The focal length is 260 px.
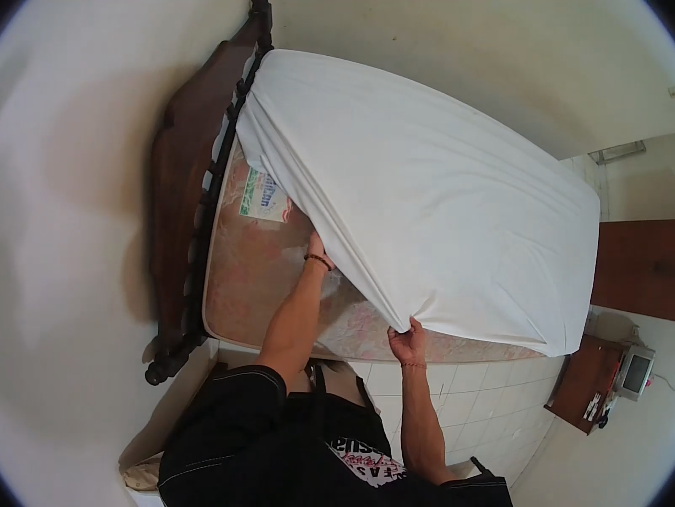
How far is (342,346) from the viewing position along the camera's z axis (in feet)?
2.472

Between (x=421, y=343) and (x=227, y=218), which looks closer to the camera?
(x=421, y=343)

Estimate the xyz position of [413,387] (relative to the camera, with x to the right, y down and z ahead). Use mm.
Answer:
(156, 271, 465)

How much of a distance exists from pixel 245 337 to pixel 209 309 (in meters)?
0.137

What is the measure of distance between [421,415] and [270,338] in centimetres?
32.2

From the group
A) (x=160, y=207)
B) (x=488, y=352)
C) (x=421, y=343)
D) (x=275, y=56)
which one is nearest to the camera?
(x=160, y=207)

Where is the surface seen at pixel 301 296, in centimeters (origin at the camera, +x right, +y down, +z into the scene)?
(-6.7, 7.9, 47.9)

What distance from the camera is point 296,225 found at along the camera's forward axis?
2.413ft

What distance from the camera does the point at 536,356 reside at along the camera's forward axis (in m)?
0.955

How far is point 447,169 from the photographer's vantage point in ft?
2.411

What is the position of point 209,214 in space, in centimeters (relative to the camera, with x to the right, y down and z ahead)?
(-37.5, -11.5, 69.5)

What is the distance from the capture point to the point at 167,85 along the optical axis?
0.328 m

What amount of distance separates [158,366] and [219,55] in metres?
0.743

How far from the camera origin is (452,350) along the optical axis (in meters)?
0.834

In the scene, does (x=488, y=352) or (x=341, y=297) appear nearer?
(x=341, y=297)

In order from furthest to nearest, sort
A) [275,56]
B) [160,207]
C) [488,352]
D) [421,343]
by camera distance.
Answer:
[488,352]
[275,56]
[421,343]
[160,207]

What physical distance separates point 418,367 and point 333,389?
0.206 meters

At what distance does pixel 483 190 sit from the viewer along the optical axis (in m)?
0.769

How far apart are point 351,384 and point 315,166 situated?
57.4 centimetres

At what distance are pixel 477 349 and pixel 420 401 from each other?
0.550 m

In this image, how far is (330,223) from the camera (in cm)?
60.2

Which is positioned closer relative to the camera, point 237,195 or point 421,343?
point 421,343

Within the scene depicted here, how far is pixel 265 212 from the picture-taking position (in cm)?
71.0
